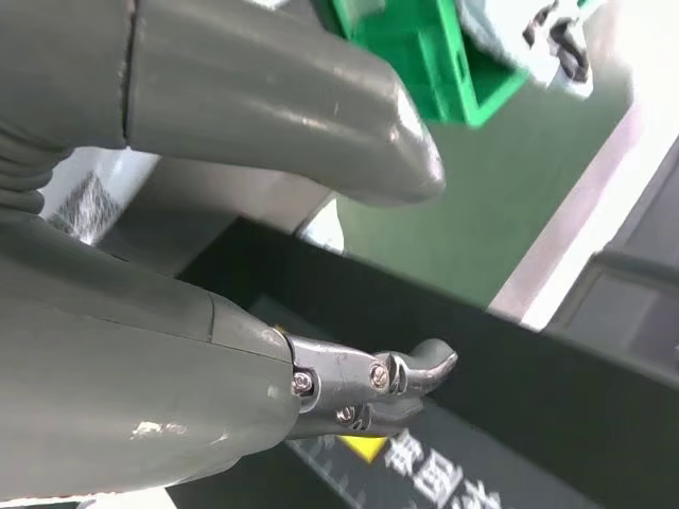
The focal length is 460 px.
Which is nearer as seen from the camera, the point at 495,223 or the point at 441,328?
the point at 441,328

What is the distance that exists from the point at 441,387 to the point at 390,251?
1.021ft

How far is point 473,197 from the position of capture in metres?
0.515

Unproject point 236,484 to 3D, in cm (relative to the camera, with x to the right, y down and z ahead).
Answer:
(-3.3, 7.3, 14.4)

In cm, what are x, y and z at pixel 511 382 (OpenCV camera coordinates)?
(4.8, 3.5, 12.5)

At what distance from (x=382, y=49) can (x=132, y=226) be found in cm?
20.2

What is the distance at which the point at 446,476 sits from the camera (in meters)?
0.116

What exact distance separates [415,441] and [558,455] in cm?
3.7

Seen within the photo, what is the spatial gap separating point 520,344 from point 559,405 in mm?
21

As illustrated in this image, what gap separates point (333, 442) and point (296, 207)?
0.228m

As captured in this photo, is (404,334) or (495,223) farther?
(495,223)

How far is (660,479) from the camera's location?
9.6cm

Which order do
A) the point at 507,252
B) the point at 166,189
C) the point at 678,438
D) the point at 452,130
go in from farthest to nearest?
the point at 507,252, the point at 452,130, the point at 166,189, the point at 678,438

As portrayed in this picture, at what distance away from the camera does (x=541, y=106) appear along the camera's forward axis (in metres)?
0.571

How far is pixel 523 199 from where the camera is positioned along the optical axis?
0.602 metres

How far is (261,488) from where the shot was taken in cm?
13.8

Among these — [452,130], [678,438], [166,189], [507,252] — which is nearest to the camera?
[678,438]

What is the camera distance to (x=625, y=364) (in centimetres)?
11.4

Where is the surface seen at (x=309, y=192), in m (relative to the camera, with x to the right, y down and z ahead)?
(-0.023, -0.047, 0.349)

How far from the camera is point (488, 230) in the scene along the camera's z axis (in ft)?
1.847

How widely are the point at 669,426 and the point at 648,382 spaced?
0.011 meters

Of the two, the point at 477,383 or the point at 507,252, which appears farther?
the point at 507,252

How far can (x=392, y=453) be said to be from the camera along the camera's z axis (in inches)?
5.01
